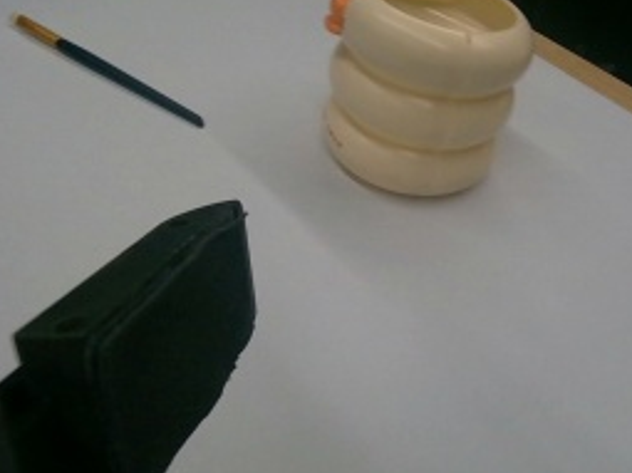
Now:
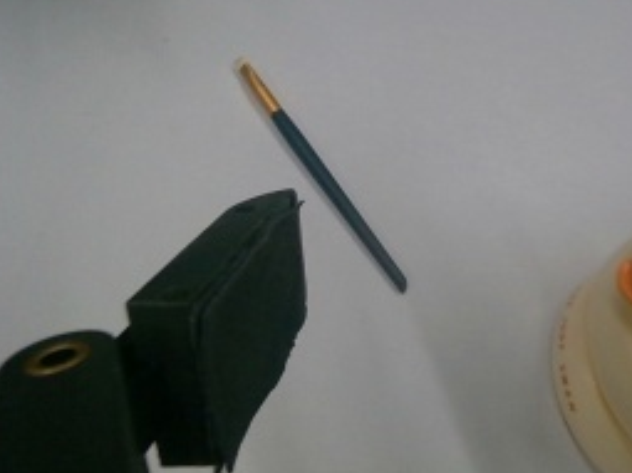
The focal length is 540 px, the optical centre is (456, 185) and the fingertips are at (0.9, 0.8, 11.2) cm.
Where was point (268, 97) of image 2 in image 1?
[48, 33]
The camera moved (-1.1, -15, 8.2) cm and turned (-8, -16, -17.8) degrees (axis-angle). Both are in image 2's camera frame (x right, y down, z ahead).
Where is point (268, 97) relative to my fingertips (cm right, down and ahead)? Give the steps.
In image 1: (48, 33)
Lens distortion: small
Corrected for the turn = (48, 33) rotated by (8, 16, 17.8) degrees = (298, -112)
Parallax in y = -112 - 97 = -209 px
Pixels from centre = -112 - 185 = -297 px
Depth = (focal length * move down - pixels from centre * move ahead) / parallax = (540 * (-15) - (-297) * 8.2) / (-209) = (-8100 - (-2435.4)) / (-209) = -5664.6 / (-209) = 27.1 cm
Right of the camera = (x - centre x) * depth / focal length = (268 - 456) * 27.1 / 540 = -9.4 cm
Down from the camera = (y - centre y) * depth / focal length = (97 - 185) * 27.1 / 540 = -4.4 cm
From the fingertips = (right, down, depth) - fingertips = (-9.4, -4.4, 27.1) - (0.9, 0.8, 11.2) = (-10.3, -5.2, 15.9) cm
Between the fingers? no
